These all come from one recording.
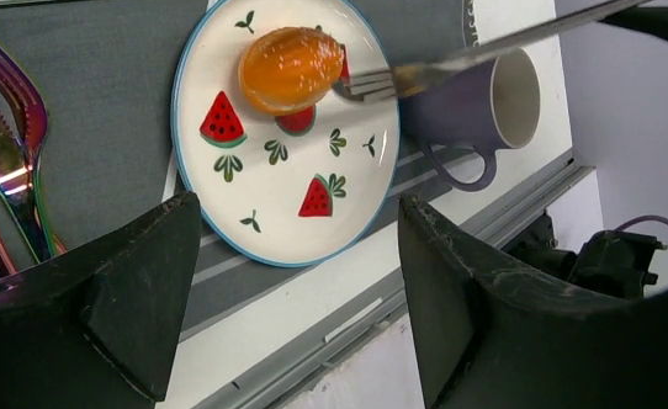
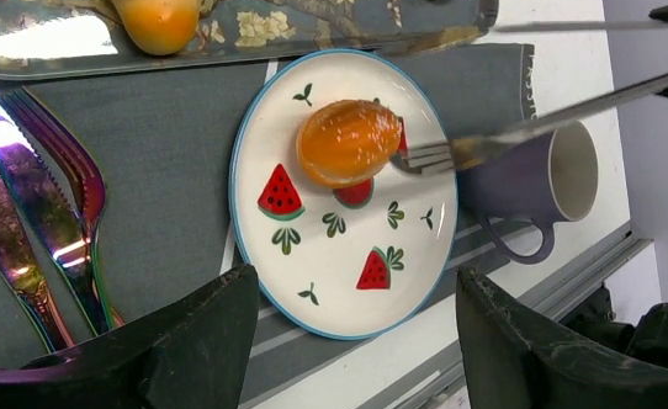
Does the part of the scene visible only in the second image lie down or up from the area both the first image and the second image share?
up
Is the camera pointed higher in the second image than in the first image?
yes
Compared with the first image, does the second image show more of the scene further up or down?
up
